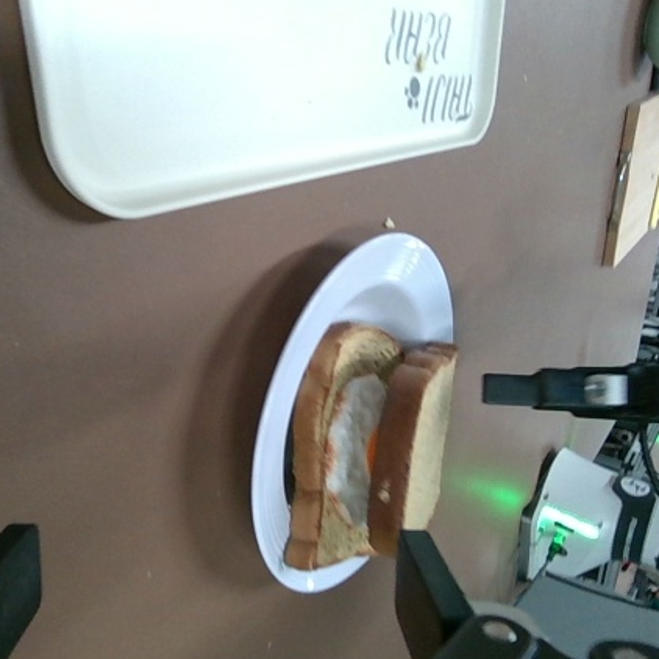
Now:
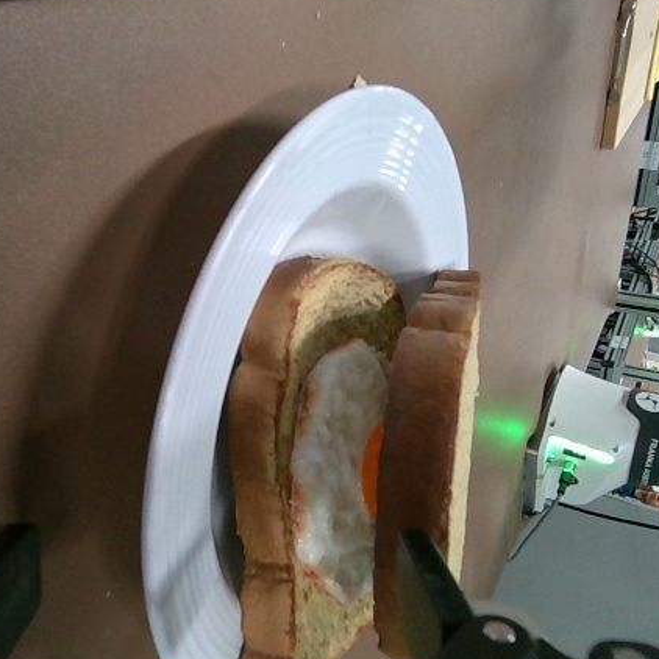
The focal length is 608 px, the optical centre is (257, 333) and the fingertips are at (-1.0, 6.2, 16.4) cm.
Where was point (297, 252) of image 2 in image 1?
[342, 318]
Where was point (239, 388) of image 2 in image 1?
[303, 389]
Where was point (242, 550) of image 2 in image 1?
[294, 482]
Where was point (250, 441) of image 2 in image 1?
[307, 418]
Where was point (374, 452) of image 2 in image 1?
[375, 438]
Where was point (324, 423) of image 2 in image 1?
[348, 415]
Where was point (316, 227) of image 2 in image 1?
[355, 305]
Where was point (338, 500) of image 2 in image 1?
[352, 460]
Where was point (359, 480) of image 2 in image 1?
[366, 453]
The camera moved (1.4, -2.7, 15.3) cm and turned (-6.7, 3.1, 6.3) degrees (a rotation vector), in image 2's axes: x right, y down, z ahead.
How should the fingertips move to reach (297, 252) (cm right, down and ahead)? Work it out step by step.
Same point in image 1: (342, 318)
Lens distortion: small, but the parallax is too slight for a reliable depth
Depth by eye ≈ 20.7 cm
Right of the camera = (x - centre x) · depth / focal length = (297 - 257) · 20.7 / 608 = 1.4 cm
Down from the camera = (y - centre y) · depth / focal length = (252 - 333) · 20.7 / 608 = -2.8 cm
Offset = (right, down, depth) - fingertips = (1.4, -2.8, 20.7) - (-1.0, 6.2, 16.4) = (2.4, -9.0, 4.3) cm
Between the fingers? no
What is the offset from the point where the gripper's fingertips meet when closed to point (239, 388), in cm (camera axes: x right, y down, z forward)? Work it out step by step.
Same point in image 1: (303, 389)
Lens distortion: small
Without the rotation = (303, 389) rotated by (6.7, -3.1, -6.3) degrees = (272, 314)
Parallax in y = 314 - 388 = -74 px
Pixels from centre = 314 - 333 = -19 px
Depth = (focal length · move down - pixels from centre · move ahead) / parallax = (608 · (-2.7) - (-19) · 15.3) / (-74) = (-1641.6 - (-290.7)) / (-74) = -1350.9 / (-74) = 18.3 cm
Right of the camera = (x - centre x) · depth / focal length = (239 - 257) · 18.3 / 608 = -0.5 cm
Down from the camera = (y - centre y) · depth / focal length = (388 - 333) · 18.3 / 608 = 1.7 cm
Offset = (right, down, depth) - fingertips = (-0.5, 1.7, 18.3) - (-1.0, 6.2, 16.4) = (0.5, -4.5, 1.9) cm
Between the fingers? no
